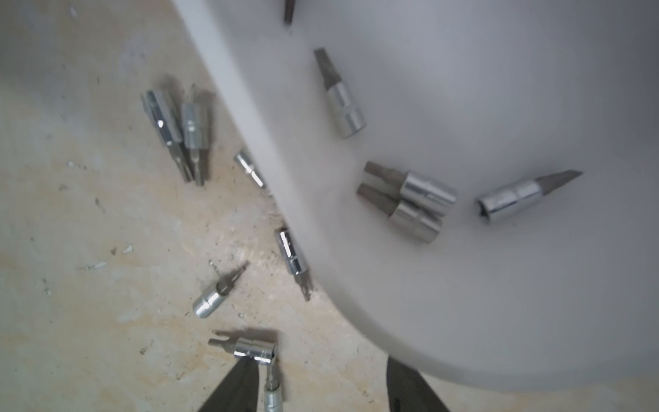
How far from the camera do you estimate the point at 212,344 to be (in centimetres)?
14.2

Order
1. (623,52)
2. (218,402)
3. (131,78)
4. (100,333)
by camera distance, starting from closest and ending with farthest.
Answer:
(218,402), (623,52), (131,78), (100,333)

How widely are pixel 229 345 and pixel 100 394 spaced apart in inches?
4.65

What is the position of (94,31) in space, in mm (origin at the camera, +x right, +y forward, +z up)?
(-108, 116, 75)

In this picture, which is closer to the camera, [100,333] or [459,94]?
[459,94]

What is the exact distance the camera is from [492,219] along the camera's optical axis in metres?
0.10

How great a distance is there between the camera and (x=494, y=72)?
10.2 centimetres

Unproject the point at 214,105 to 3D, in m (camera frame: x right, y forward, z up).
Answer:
(-0.054, 0.118, 0.043)

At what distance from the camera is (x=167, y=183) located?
0.13 meters

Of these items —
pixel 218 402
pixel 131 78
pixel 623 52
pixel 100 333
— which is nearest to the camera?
pixel 218 402

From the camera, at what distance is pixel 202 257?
13.6 centimetres

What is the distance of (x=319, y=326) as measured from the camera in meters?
0.14

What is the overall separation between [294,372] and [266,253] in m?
0.07

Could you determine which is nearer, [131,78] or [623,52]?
[623,52]

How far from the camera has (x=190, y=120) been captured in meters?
0.11

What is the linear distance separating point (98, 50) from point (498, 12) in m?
0.17

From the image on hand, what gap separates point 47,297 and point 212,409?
173 mm

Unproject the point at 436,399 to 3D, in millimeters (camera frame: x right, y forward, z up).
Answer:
(30, 70, -50)

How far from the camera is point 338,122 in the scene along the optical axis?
0.11m

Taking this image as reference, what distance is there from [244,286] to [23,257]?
0.465ft

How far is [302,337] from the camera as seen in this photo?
0.14 metres

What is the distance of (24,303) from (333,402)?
20.6cm
